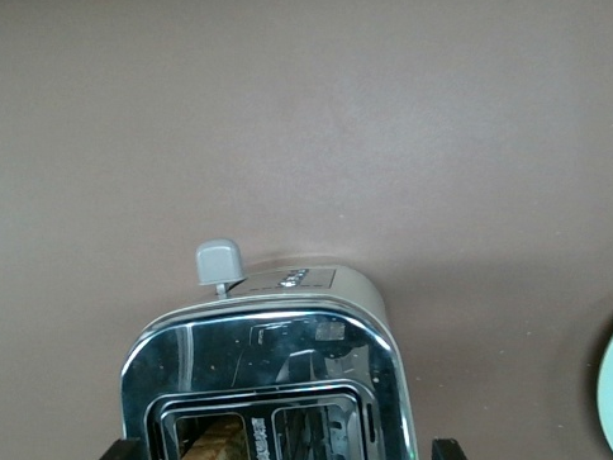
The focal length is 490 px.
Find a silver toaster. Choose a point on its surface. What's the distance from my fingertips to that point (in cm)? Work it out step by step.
Where the fingertips would meet: pixel (288, 449), depth: about 16.4 cm
Silver toaster: pixel (288, 350), depth: about 24.2 cm
Forward = object depth - fingertip depth = 24.2 - 16.4 = 7.8 cm
Right of the fingertips: about -0.5 cm
Down from the fingertips: about -2.0 cm
Straight-line distance = sqrt(forward^2 + right^2 + down^2) = sqrt(7.8^2 + (-0.5)^2 + (-2.0)^2) = 8.1 cm
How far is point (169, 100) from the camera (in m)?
0.41
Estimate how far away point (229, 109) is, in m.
0.41
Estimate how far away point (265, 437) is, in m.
0.25
